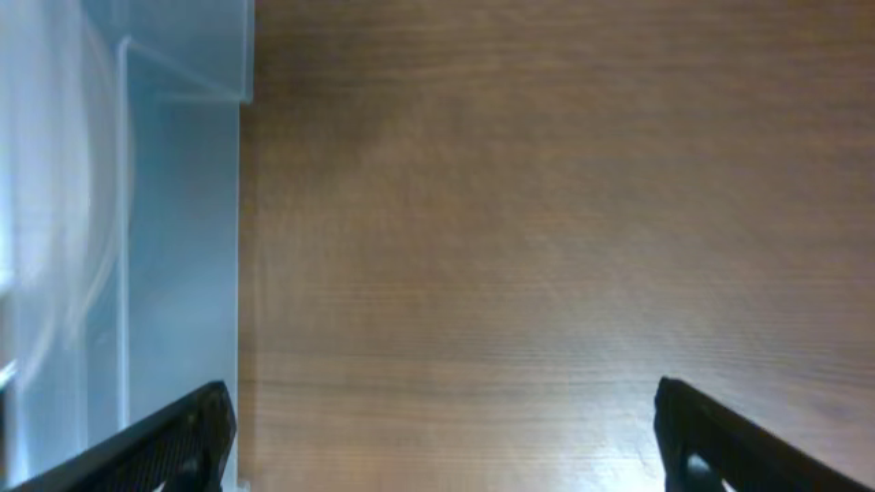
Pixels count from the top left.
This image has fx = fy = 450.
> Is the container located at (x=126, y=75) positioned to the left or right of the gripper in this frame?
left
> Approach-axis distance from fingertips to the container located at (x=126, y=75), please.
174 mm
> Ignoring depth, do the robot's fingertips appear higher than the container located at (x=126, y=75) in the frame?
no
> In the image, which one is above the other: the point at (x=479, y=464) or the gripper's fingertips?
the gripper's fingertips
